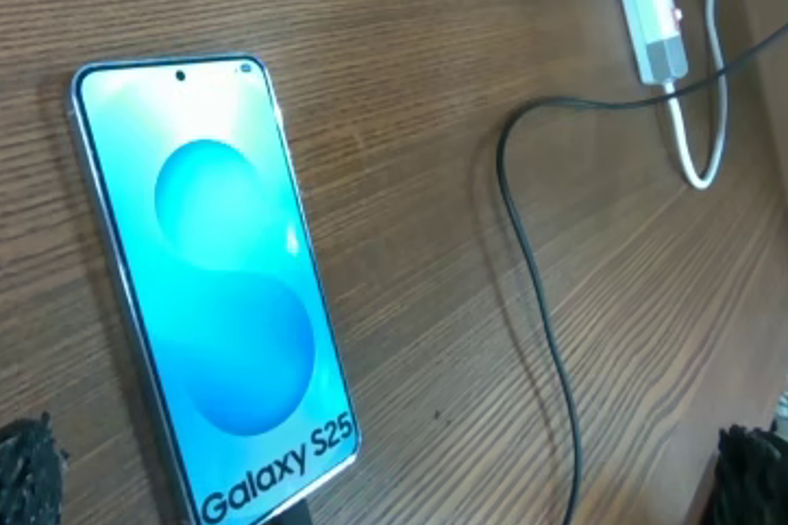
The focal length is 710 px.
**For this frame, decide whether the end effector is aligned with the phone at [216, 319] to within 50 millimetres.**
No.

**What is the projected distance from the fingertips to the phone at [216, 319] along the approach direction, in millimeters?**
109 millimetres.

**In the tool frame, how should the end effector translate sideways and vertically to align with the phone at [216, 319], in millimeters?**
56 millimetres left, 53 millimetres down.

